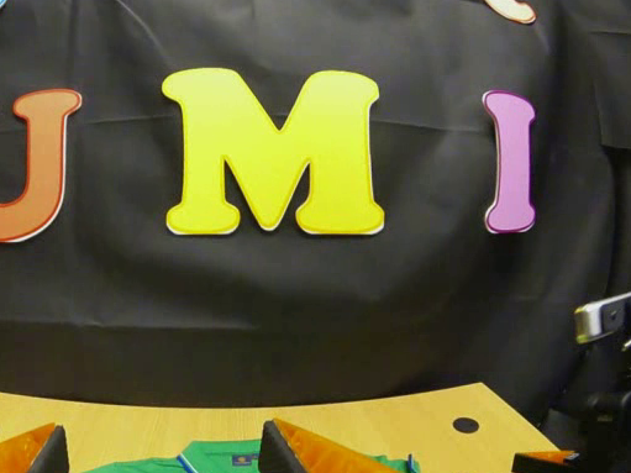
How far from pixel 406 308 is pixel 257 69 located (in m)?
0.55

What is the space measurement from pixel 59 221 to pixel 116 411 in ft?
1.32

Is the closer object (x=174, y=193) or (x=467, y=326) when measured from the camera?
(x=174, y=193)

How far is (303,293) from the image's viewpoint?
0.66 metres

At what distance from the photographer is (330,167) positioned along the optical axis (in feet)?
2.21

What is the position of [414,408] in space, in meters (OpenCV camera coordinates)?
(0.222, 0.363, 0.704)

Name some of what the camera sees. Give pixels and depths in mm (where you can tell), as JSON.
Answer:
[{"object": "light wooden table", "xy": [124, 432], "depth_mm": 517}, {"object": "dark stand", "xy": [618, 319]}]

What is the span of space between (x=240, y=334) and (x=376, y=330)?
254 mm

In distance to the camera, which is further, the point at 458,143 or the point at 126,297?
the point at 458,143

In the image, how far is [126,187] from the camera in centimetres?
57.6

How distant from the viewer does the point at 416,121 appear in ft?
2.39

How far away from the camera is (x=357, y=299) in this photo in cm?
69.1

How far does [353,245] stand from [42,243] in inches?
20.94

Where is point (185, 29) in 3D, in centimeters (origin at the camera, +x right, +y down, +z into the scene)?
(-19.2, -43.3, 60.0)

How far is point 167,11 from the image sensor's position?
0.59 m

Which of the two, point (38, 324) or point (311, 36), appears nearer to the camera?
point (38, 324)

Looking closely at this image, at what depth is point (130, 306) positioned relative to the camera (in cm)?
58.5

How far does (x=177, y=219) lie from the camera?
0.60m
